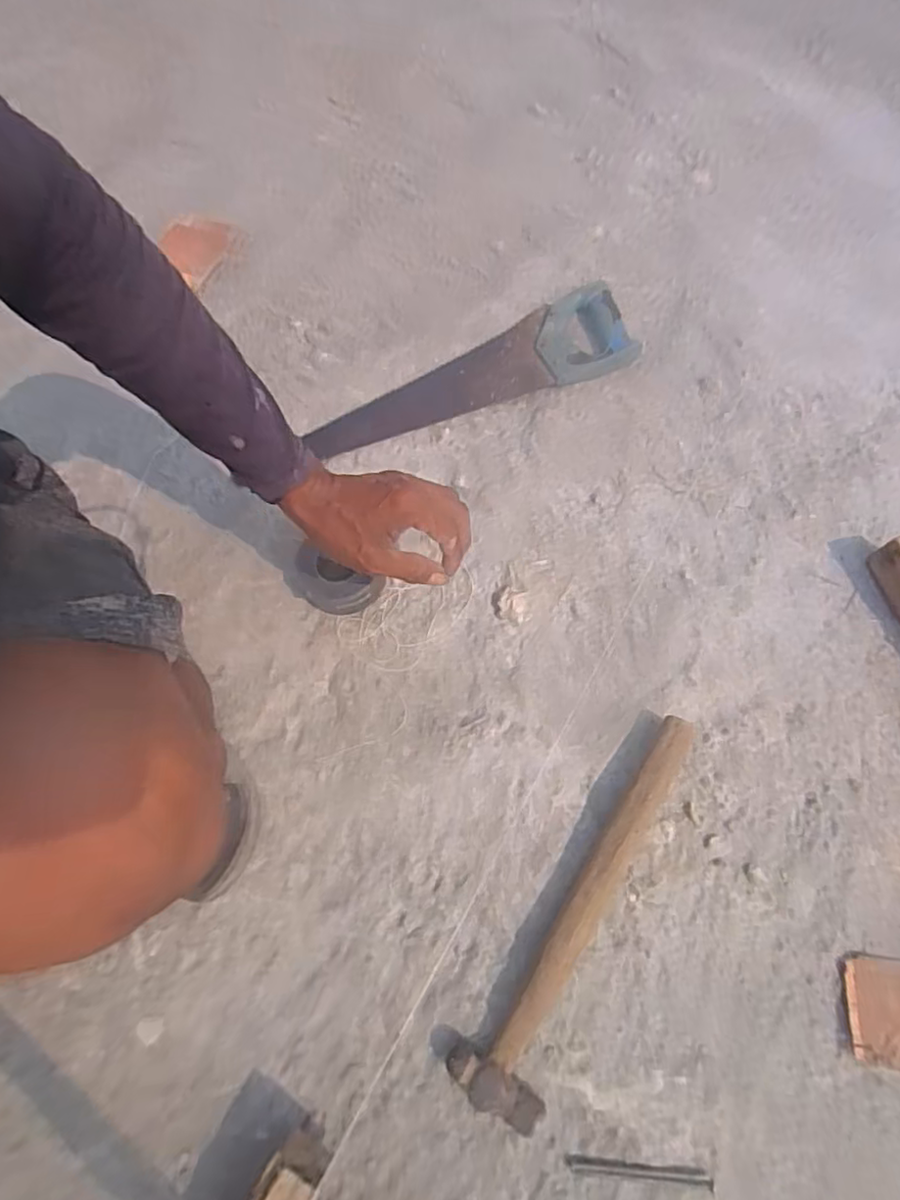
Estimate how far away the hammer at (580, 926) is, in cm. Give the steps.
Edges: (667, 716), (501, 1121)
Actual span parallel to the image plane ~ 37.5 cm
Apparent span = sqrt((667 - 501)**2 + (1121 - 716)**2) = 438 px
Focal length ~ 620 px
Depth = focal length * actual span / apparent span = 620 * 37.5 / 438 = 53.1 cm
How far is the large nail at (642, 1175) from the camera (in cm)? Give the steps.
Edges: (569, 1165), (714, 1183)
Actual span parallel to the image plane ~ 10.8 cm
Apparent span = sqrt((714 - 569)**2 + (1183 - 1165)**2) = 146 px
Depth = focal length * actual span / apparent span = 620 * 10.8 / 146 = 45.9 cm
